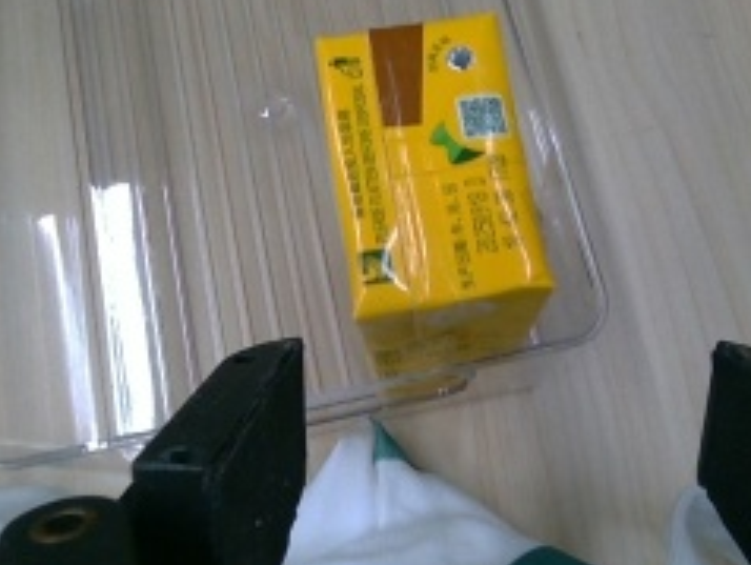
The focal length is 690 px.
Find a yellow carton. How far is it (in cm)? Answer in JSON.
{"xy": [449, 276], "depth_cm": 13.3}
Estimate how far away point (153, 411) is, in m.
0.238
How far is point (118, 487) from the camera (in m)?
0.230
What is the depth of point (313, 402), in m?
0.240
